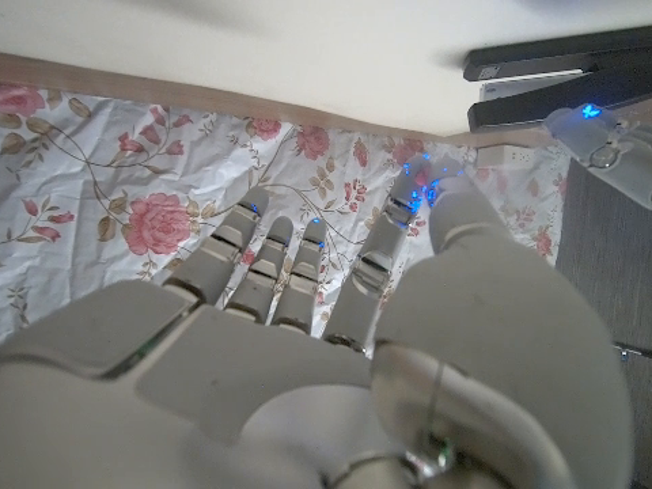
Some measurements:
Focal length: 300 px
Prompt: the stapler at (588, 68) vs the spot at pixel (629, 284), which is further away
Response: Looks like the spot at pixel (629, 284).

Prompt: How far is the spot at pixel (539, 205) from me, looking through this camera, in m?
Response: 0.847 m from the camera.

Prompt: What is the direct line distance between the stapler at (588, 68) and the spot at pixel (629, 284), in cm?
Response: They're about 195.3 cm apart.

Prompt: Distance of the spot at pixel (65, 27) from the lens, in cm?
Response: About 21.3 cm.

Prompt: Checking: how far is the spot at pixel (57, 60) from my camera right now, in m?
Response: Roughly 0.254 m.

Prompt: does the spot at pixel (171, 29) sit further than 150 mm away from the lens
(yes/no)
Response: yes

